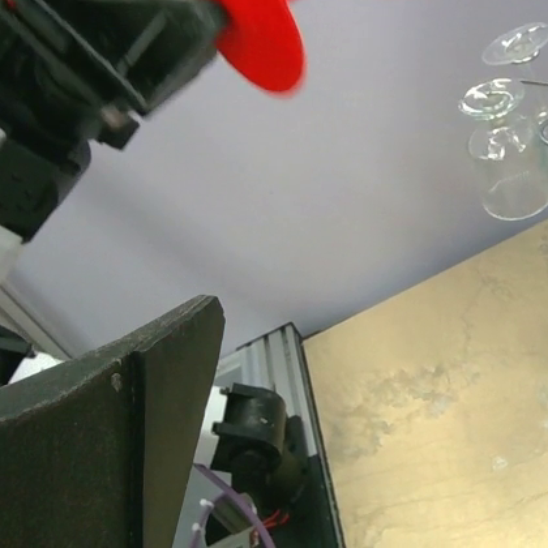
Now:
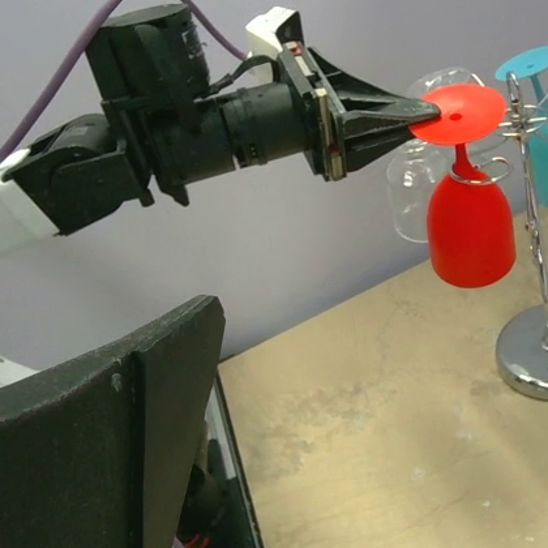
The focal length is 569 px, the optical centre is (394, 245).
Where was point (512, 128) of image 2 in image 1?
out of view
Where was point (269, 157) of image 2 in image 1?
moved
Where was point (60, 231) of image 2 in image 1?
moved
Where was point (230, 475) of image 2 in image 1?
[311, 452]
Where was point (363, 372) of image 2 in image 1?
[446, 353]
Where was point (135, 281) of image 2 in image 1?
[222, 259]
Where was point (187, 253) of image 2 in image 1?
[270, 231]
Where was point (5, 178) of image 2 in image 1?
moved
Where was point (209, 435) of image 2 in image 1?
[291, 412]
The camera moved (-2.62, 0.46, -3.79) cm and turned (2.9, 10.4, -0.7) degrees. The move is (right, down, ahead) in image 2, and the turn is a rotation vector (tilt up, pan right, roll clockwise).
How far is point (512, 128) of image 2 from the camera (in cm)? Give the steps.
In image 1: out of view, so can't triangulate
Estimated depth ~ 53.3 cm
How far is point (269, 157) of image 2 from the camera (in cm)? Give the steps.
In image 1: it moved, so can't triangulate
Estimated depth ~ 42.5 cm
